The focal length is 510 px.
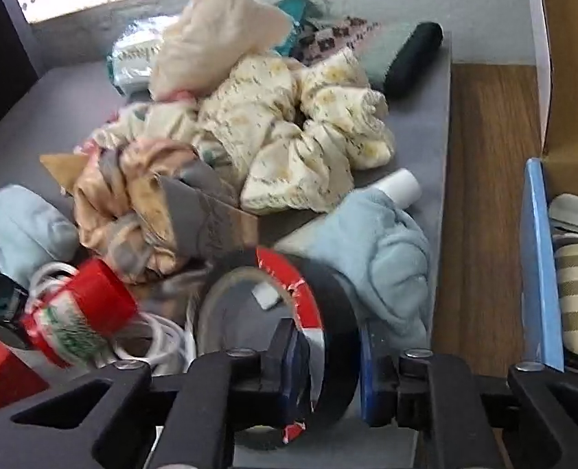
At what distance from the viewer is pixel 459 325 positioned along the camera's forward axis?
0.731 ft

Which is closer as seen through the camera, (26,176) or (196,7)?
(196,7)

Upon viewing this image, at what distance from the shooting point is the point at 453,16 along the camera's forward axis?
1.177ft

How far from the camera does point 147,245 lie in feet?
0.741

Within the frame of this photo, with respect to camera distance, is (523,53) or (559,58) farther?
(523,53)

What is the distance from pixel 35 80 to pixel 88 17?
0.087 meters

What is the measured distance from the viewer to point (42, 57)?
47.5 cm

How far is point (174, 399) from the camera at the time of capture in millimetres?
87

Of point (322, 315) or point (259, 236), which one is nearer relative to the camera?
point (322, 315)

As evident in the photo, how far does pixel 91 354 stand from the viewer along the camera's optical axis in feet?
0.622

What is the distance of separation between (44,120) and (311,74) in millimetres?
268

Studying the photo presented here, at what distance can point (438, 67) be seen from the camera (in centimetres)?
31.6

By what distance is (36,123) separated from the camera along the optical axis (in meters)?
0.406

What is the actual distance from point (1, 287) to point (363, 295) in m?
0.182

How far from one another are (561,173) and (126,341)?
0.202 m

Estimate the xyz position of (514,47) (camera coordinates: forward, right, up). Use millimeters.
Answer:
(356, 176, 147)

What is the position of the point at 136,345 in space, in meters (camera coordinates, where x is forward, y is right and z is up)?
(0.198, -0.062, -0.045)
